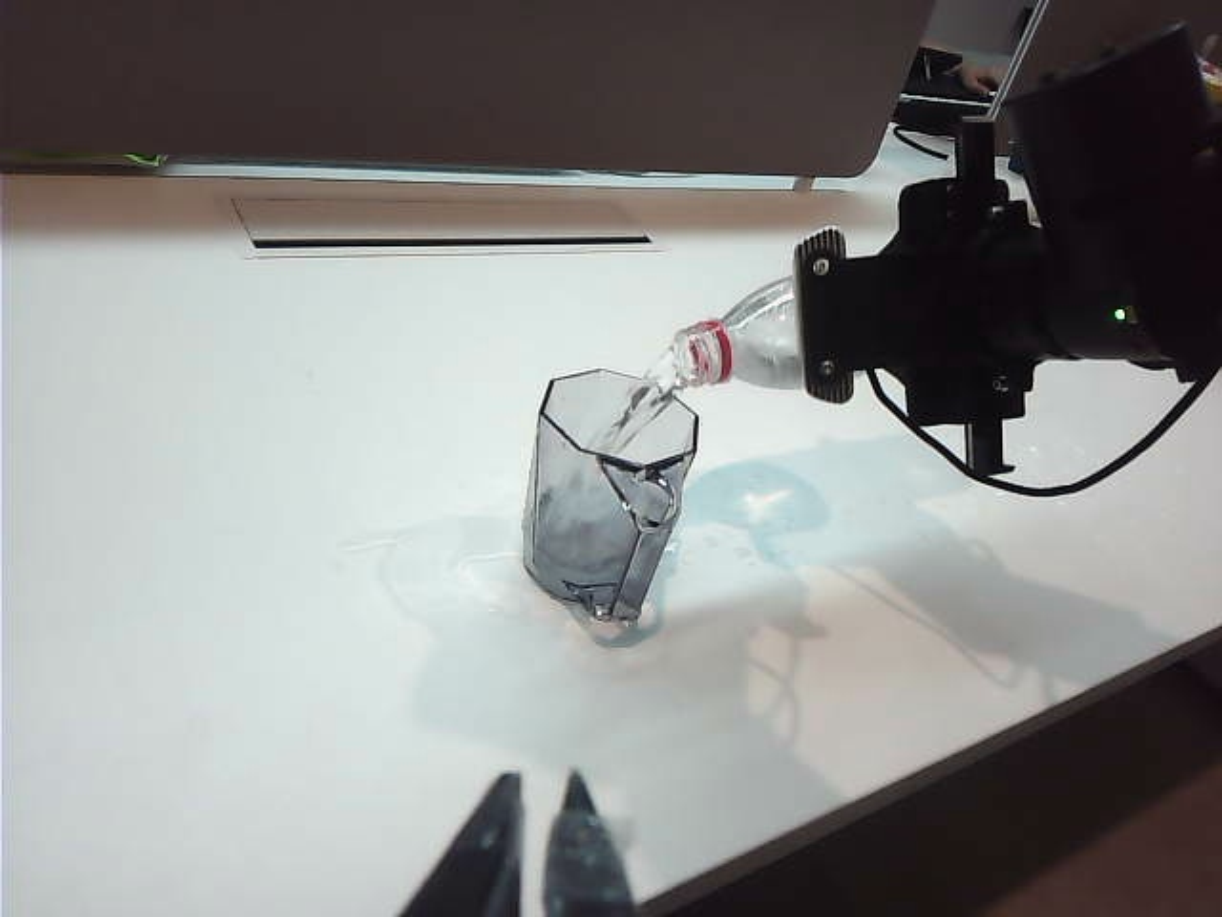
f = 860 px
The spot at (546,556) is 0.027 meters above the table.
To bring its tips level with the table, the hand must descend 0.245 meters.
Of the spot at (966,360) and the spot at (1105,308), the spot at (966,360) is lower.
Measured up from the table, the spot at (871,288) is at 0.189 meters.
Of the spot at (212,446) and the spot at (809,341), the spot at (212,446) is lower.
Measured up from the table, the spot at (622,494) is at 0.089 meters.
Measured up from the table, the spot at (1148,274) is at 0.246 meters.
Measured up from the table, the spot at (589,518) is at 0.068 meters.
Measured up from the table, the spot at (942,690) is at 0.000 meters.
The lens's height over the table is 0.332 meters.
